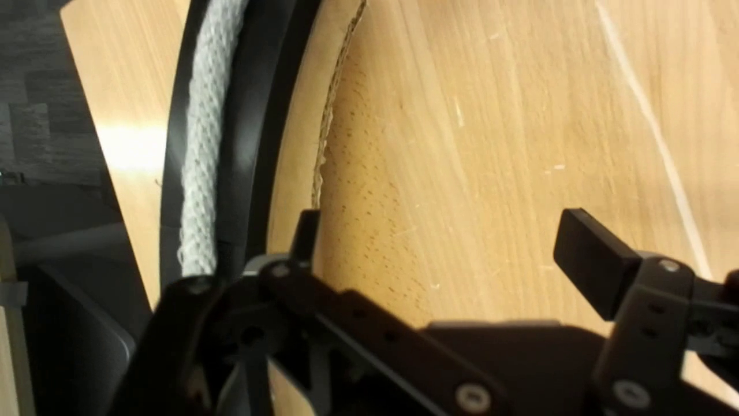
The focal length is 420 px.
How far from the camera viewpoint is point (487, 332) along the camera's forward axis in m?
0.091

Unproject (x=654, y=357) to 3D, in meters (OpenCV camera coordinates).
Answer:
(0.050, 0.026, 0.075)

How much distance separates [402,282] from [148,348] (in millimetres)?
204

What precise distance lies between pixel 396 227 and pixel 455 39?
0.118 metres

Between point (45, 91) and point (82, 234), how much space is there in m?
1.212

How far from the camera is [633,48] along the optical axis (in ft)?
0.692

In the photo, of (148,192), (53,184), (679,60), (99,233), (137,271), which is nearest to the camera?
(679,60)

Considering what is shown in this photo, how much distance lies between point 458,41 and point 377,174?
0.300 ft

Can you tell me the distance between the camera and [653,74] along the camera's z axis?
0.686 ft

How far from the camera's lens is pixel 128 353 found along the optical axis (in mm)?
1126

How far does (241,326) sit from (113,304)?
1.362 m

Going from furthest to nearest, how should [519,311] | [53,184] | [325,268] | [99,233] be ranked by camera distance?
[53,184]
[99,233]
[325,268]
[519,311]

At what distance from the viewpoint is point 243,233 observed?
230mm

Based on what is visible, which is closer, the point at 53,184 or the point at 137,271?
the point at 137,271

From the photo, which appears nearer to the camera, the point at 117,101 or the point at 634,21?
the point at 634,21

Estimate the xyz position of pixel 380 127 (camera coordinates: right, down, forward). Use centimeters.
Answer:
(0.6, -5.2, 26.8)

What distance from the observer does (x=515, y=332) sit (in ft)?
0.299

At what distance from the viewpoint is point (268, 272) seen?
110 millimetres

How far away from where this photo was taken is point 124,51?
1.135 ft

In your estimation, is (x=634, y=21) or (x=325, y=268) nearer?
(x=634, y=21)

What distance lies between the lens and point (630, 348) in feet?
0.255

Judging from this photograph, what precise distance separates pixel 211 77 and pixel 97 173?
185.3 centimetres

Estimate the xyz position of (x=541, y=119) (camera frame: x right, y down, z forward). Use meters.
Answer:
(0.093, -0.050, 0.232)
